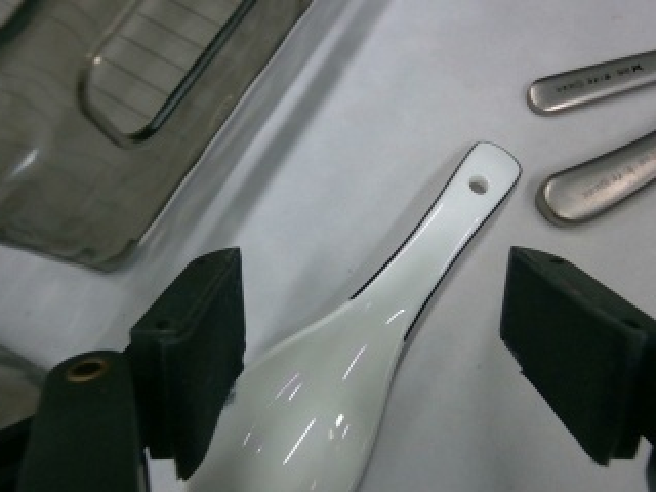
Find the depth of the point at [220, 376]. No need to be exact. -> about 8 centimetres
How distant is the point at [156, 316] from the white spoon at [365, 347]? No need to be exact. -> about 7 centimetres
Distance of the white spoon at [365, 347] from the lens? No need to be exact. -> about 12 centimetres
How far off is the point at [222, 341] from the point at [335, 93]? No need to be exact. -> about 10 centimetres
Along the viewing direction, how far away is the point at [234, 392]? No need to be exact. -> about 12 centimetres
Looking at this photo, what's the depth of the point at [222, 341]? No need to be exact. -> about 8 centimetres
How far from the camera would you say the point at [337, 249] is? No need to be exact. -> about 14 centimetres
